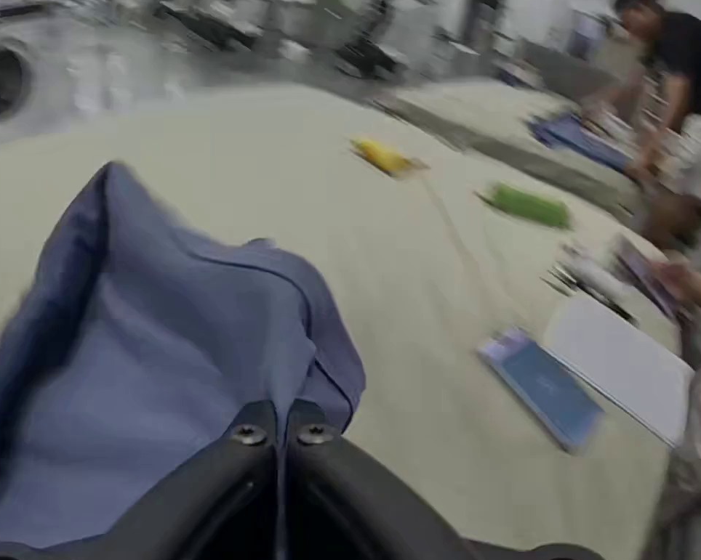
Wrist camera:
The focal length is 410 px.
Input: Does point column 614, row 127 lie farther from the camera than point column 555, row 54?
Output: No.
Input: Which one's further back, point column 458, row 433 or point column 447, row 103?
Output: Point column 447, row 103.
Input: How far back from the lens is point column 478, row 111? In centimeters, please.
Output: 180 cm.
